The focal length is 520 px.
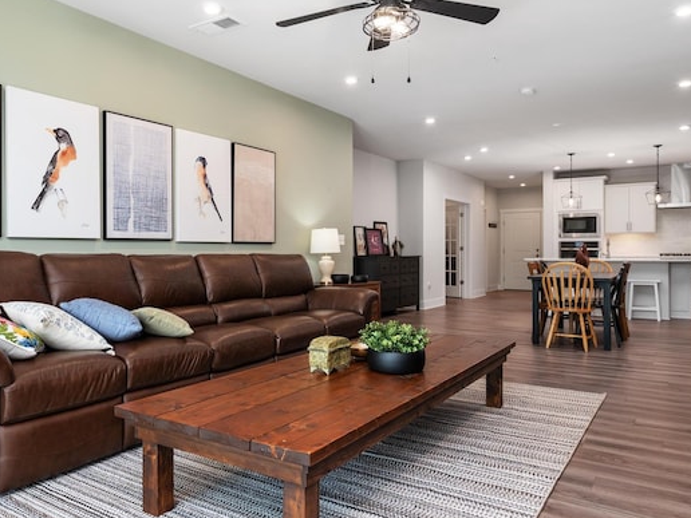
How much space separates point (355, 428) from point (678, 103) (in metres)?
6.11

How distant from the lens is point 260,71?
4796mm

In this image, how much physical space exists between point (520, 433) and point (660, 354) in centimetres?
315

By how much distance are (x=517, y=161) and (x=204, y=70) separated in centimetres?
671

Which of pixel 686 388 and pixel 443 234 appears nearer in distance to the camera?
pixel 686 388

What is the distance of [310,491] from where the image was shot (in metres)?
1.60

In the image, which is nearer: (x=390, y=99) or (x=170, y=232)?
(x=170, y=232)

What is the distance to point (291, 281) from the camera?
484cm

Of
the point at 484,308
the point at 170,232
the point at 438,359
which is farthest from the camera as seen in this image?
the point at 484,308

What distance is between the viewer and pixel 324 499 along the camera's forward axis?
6.98 ft

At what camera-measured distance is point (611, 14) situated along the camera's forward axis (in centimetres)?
378

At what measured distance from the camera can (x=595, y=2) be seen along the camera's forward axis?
3584 mm

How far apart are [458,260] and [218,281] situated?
8.01 m

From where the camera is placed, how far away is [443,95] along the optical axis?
5662 mm

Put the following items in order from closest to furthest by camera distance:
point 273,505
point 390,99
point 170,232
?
point 273,505 → point 170,232 → point 390,99

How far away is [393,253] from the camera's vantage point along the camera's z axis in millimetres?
9277

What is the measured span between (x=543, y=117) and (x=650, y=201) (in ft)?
15.9

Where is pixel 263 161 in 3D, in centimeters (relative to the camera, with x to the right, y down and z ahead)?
(-82, -97, 513)

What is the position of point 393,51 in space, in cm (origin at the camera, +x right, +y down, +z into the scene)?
(39, -174, 438)

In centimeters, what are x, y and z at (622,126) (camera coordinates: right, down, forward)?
(364, -175, 711)

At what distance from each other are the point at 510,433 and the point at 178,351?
189cm

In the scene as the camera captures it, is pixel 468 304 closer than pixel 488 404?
No

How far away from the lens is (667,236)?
1038 centimetres
